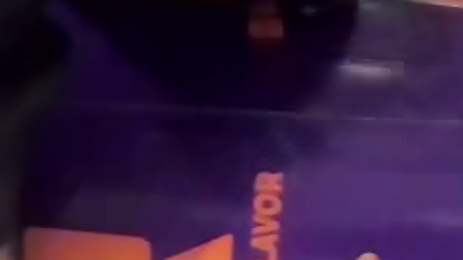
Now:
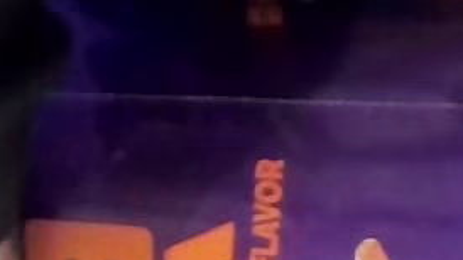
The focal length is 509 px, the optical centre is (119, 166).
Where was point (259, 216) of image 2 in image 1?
moved
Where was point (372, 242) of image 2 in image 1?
moved
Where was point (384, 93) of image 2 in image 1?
moved
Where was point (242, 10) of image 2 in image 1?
on the gripper
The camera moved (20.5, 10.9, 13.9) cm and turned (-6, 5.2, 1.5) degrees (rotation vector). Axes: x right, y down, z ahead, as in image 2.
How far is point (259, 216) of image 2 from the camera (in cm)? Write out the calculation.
Same point in image 1: it moved, so can't triangulate
Depth ≈ 7.2 cm
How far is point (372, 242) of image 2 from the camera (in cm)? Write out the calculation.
Same point in image 1: it moved, so can't triangulate
Depth ≈ 7.2 cm
